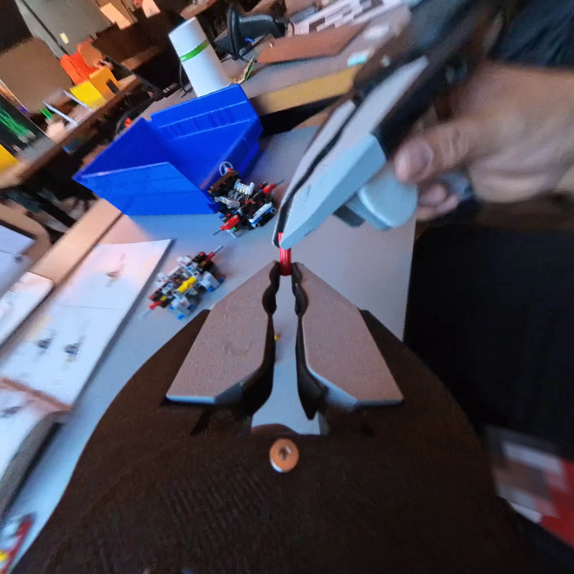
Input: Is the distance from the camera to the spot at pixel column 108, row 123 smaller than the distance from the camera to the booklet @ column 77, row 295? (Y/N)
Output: N
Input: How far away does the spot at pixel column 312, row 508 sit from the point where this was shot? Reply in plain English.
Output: Estimated at 1.7 inches.
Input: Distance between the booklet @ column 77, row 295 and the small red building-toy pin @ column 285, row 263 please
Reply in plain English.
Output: Somewhere around 17.1 inches.
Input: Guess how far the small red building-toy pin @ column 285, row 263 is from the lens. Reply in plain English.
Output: The small red building-toy pin @ column 285, row 263 sits about 5.4 inches away.
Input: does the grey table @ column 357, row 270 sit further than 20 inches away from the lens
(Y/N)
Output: N
